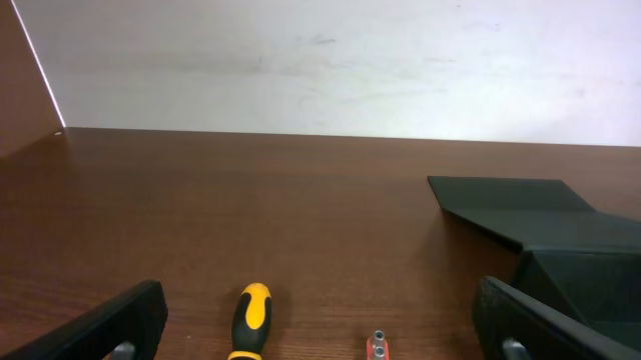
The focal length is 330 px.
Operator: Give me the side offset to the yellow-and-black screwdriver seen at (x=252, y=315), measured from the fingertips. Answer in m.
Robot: left by 0.052 m
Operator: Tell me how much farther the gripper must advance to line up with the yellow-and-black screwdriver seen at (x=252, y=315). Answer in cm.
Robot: about 10.7 cm
